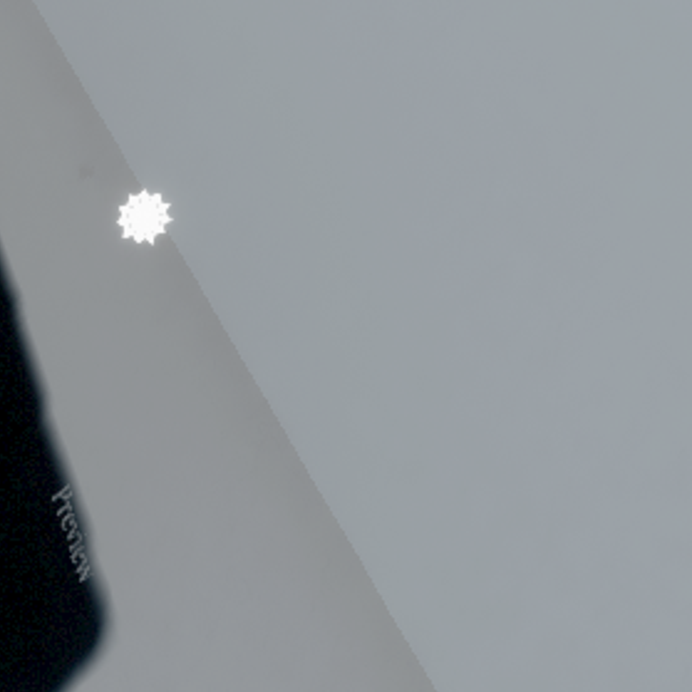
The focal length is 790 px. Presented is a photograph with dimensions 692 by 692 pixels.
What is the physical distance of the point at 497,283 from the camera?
294cm

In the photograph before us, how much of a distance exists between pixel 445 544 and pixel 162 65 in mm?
3508

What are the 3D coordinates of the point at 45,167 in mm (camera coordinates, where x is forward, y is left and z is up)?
(6131, 2079, 1202)

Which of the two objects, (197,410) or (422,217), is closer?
(422,217)

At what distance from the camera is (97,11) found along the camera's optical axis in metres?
5.64

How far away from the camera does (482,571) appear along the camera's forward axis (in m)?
2.43

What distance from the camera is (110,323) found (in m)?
4.88

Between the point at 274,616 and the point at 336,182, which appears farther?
the point at 336,182

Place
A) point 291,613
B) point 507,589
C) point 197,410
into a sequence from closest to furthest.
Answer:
point 507,589 < point 291,613 < point 197,410

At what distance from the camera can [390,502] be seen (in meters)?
2.75

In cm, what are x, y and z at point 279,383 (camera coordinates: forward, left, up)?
(329, 26, -17)

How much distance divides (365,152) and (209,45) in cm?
157

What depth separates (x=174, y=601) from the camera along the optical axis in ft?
12.0

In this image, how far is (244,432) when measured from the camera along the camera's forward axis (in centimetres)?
394

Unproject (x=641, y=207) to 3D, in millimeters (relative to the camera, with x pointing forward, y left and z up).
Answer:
(2766, -1041, 472)

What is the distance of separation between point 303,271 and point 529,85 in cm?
119

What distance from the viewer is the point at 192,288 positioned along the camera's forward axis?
463 cm

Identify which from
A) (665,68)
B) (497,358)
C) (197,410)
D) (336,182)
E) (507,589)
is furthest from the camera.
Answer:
(197,410)

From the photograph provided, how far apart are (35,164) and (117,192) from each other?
43.0 inches

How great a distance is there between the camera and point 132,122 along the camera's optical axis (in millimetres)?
4806

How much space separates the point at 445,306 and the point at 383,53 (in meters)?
1.51

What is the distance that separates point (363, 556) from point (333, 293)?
115cm
